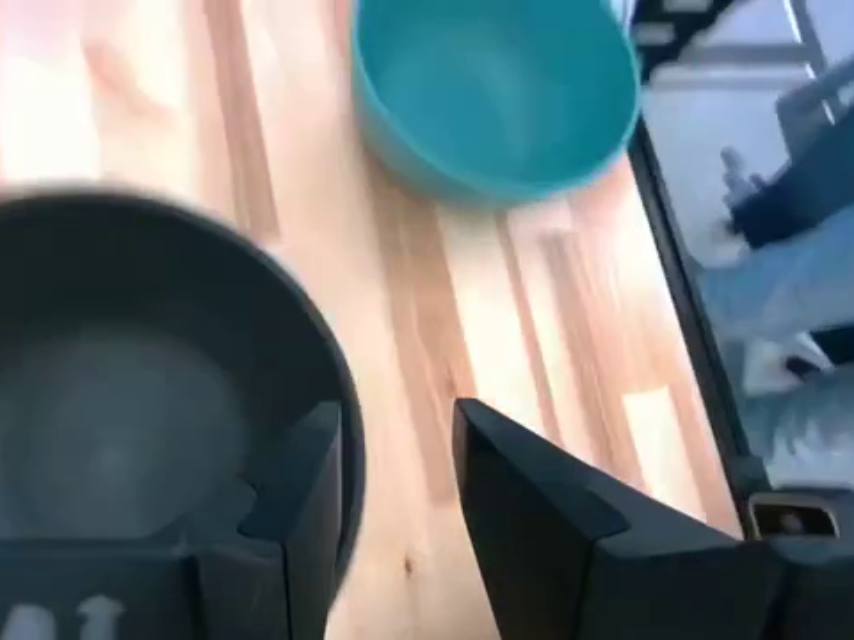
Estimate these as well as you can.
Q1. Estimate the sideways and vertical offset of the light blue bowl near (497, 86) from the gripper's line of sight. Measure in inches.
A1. 3.1 in to the right, then 2.9 in up

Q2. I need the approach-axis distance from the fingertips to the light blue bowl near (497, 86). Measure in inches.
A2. 10.5 in

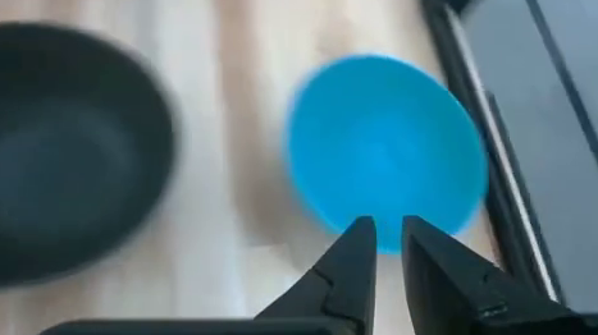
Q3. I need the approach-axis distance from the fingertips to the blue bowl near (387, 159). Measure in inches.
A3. 8.8 in

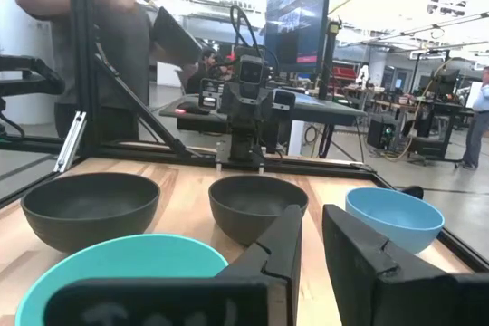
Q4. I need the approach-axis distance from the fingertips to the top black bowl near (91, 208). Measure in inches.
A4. 10.6 in

